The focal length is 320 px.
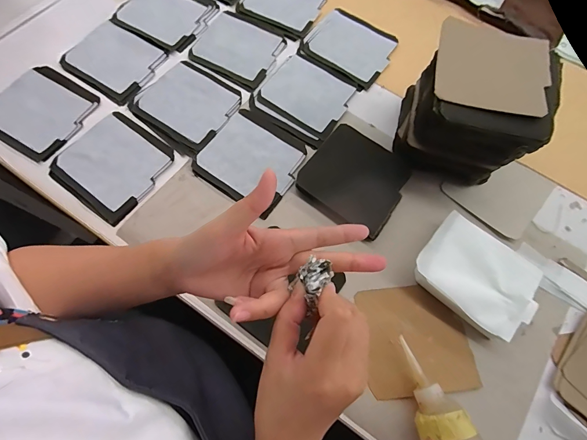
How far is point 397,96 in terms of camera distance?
0.536 meters

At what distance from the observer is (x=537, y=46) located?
0.400 meters

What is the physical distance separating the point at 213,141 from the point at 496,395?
498 mm

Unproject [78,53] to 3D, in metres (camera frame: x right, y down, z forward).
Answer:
(-0.350, -0.271, 0.522)

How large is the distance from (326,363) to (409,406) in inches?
9.88

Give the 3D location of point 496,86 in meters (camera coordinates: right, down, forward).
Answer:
(0.234, -0.153, 0.374)

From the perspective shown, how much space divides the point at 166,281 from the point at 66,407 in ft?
0.349

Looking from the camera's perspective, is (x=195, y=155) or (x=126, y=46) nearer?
(x=195, y=155)

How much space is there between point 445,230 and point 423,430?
23.2 centimetres

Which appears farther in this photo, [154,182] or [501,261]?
[154,182]

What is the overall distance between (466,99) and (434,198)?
0.152 m

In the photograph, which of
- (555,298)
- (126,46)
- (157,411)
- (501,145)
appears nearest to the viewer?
(157,411)

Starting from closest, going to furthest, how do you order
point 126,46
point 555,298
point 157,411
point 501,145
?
point 157,411
point 501,145
point 555,298
point 126,46

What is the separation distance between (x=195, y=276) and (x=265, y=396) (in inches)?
4.29

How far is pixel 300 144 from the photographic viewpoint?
1.624 ft

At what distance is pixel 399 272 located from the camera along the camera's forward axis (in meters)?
0.437

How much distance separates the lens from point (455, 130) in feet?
1.247

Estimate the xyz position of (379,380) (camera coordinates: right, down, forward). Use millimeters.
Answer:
(102, 190, 384)

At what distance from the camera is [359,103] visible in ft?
1.727

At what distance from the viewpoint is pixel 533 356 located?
406mm

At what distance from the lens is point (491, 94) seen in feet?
1.218

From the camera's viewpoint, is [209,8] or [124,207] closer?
[124,207]

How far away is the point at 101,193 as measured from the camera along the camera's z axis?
0.438 meters
